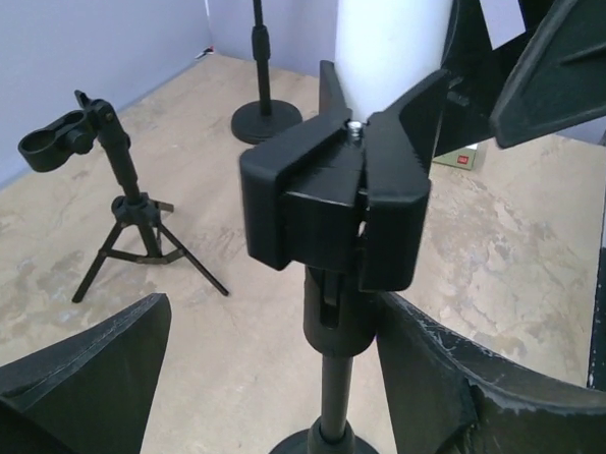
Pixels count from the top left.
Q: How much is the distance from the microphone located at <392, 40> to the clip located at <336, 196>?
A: 5.8 cm
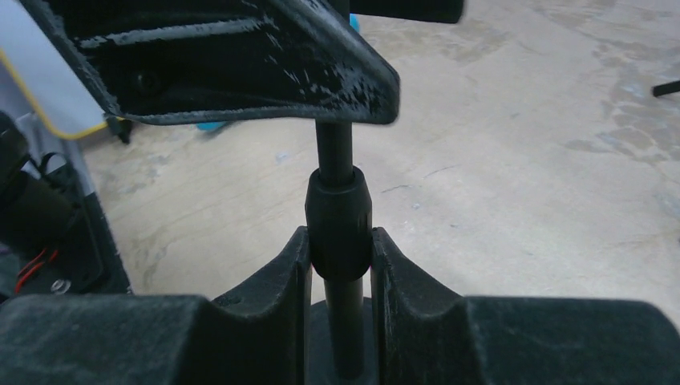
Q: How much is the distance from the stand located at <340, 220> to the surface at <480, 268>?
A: 17.4 cm
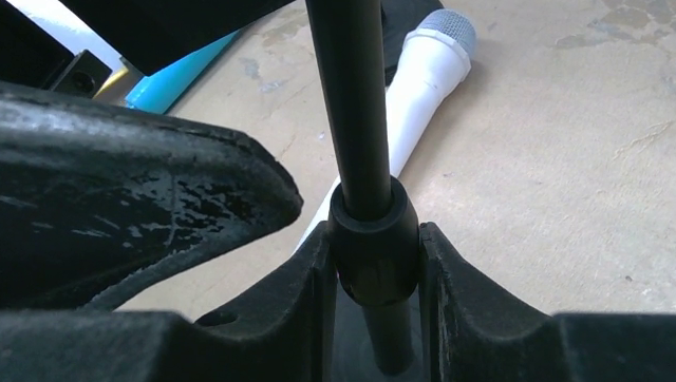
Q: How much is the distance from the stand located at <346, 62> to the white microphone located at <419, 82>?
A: 22.4 cm
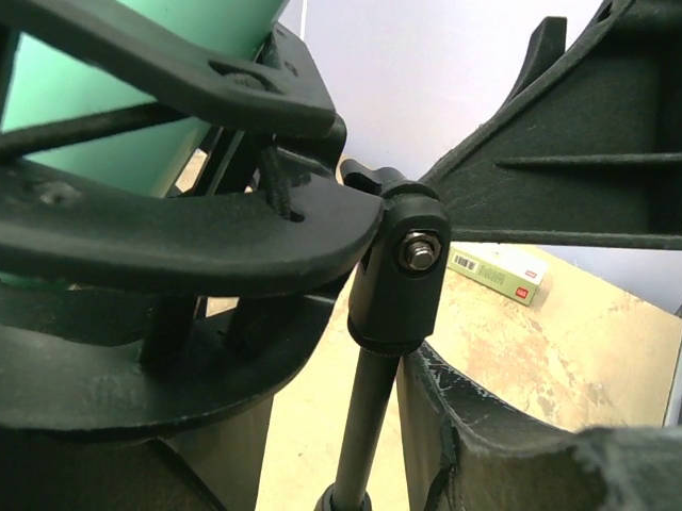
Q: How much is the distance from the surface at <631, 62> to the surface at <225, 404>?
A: 13.6 cm
